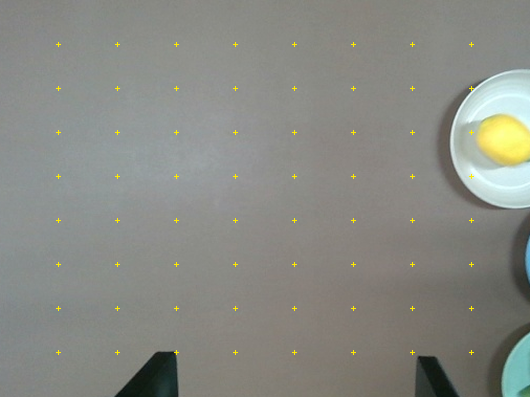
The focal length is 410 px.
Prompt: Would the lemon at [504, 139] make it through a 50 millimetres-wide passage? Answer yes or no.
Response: no

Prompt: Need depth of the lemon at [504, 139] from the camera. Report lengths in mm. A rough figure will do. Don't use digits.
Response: five hundred forty-six millimetres

